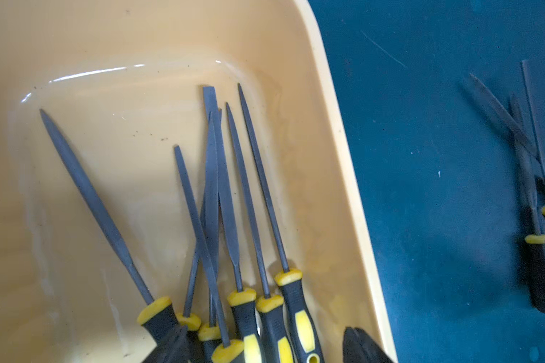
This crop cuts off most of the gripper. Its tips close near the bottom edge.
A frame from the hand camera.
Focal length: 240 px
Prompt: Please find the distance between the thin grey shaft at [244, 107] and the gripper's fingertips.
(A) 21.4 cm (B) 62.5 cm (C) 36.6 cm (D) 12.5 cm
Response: (D) 12.5 cm

